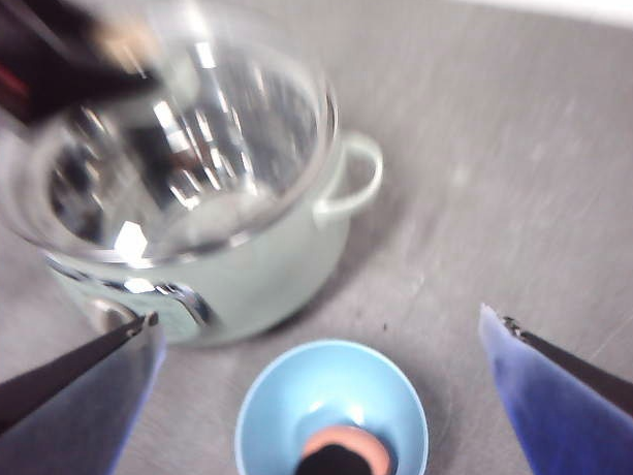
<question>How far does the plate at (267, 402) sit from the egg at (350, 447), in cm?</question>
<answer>Approximately 6.3 centimetres</answer>
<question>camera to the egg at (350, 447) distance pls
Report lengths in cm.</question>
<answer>Approximately 30.4 centimetres</answer>
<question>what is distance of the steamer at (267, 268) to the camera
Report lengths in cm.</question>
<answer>Approximately 31.7 centimetres</answer>
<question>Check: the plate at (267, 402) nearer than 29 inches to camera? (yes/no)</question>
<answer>Yes</answer>
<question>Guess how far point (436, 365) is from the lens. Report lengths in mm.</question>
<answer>Approximately 368 millimetres</answer>
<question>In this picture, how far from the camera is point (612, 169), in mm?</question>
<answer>Approximately 466 millimetres</answer>
